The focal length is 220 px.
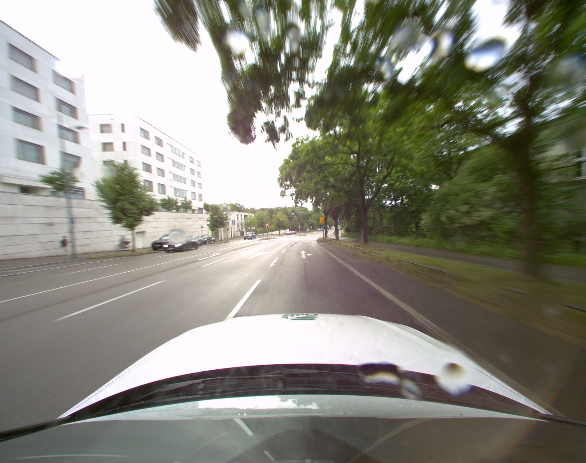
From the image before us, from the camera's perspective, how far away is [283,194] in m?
28.6

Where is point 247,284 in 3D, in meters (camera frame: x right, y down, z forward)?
(-1.51, 1.61, 6.67)

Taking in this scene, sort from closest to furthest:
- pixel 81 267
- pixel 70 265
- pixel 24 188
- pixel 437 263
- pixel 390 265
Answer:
1. pixel 437 263
2. pixel 390 265
3. pixel 81 267
4. pixel 70 265
5. pixel 24 188

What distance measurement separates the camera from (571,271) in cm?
637

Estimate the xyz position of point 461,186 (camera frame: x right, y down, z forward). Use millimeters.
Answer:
(10016, -2602, 13336)

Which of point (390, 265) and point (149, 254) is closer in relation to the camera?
point (390, 265)

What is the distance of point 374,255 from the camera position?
1139 cm

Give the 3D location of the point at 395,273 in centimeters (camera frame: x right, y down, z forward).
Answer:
(334, 145, 741)

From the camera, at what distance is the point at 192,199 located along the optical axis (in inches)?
2186

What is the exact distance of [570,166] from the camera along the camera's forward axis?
481 inches

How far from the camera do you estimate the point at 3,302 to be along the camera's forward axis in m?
5.74

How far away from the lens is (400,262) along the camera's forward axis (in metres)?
8.53

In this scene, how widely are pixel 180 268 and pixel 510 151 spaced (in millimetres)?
12093

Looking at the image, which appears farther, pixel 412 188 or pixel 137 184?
pixel 412 188

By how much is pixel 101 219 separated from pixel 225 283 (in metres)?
26.0

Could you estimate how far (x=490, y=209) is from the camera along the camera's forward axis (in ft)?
64.5

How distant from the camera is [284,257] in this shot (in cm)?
1348

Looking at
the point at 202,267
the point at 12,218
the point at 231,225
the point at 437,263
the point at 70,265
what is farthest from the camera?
the point at 231,225

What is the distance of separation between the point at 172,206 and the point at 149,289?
37.2 metres

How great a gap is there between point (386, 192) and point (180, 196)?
45.8 m

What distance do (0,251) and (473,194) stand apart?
31514 millimetres

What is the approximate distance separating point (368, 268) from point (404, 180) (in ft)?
56.1
